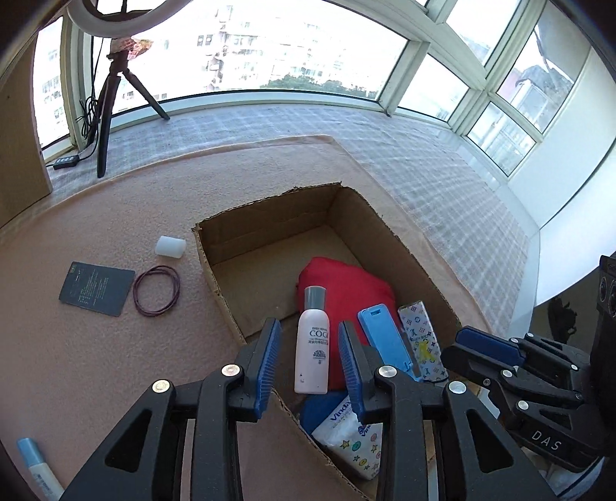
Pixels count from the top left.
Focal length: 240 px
Going by the photo, to move the small white cylinder near x=170, y=247 to where the white bottle near x=313, y=347 is, would you go right or left? Answer: Right
To reach the open cardboard box near x=370, y=216, which way would the small white cylinder near x=170, y=247 need to slide across the image, right or left? Answer: Right
Judging by the photo, is the small white cylinder near x=170, y=247 more to the left or more to the right than the tissue packet near x=354, y=439? Answer: Left
Is the small white cylinder near x=170, y=247 positioned on the right or on the left of the blue flat case near x=385, y=339, as seen in the image? Answer: Left
